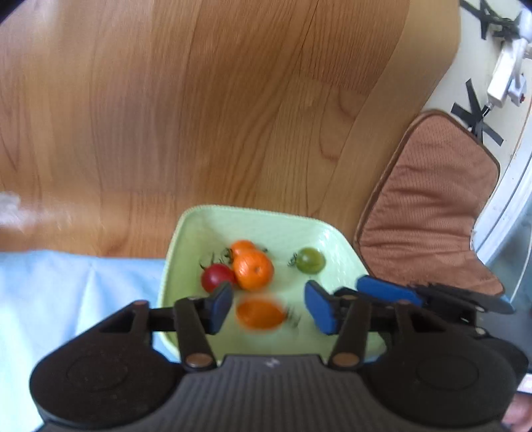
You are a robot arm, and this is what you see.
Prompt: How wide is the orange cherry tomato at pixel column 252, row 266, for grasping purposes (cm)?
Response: Approx. 3.5 cm.

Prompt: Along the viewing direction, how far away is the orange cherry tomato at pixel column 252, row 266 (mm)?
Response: Approx. 218 mm.

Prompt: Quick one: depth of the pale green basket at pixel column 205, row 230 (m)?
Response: Approx. 0.248 m.

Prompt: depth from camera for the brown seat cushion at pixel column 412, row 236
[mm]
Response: Approx. 366 mm.

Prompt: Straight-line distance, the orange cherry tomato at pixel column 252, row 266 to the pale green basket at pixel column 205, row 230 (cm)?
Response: Approx. 6.7 cm.

